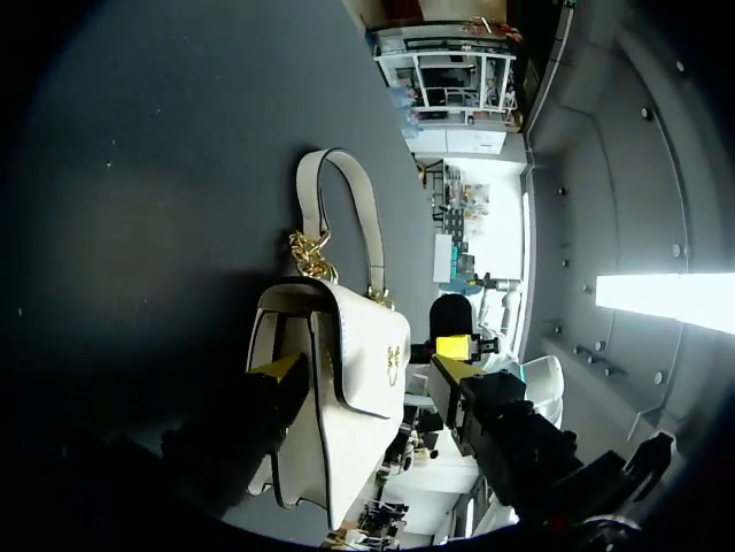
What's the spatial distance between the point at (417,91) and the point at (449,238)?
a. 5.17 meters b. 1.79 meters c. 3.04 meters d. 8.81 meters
c. 3.04 meters
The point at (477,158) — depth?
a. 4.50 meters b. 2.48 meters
a. 4.50 meters
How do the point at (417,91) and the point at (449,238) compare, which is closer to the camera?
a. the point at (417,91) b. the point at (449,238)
b. the point at (449,238)
